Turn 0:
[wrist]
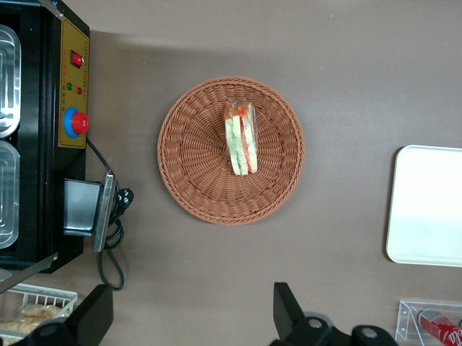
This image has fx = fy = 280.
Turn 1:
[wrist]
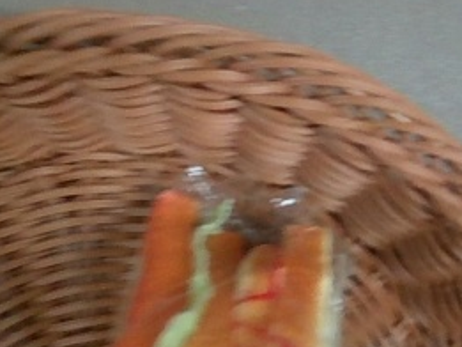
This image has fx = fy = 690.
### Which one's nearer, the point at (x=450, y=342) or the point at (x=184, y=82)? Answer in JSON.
{"estimate": "point at (x=184, y=82)"}

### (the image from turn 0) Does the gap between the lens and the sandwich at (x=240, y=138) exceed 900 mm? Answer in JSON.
{"estimate": false}

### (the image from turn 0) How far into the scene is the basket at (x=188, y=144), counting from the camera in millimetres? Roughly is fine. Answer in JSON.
{"estimate_mm": 589}

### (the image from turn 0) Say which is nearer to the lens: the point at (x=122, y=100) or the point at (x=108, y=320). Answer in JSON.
{"estimate": "point at (x=108, y=320)"}

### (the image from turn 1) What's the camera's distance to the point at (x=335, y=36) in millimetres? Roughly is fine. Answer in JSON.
{"estimate_mm": 220}

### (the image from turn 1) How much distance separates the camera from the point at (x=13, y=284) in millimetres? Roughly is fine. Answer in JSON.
{"estimate_mm": 210}

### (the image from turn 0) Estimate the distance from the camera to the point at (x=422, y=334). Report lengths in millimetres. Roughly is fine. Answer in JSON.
{"estimate_mm": 624}

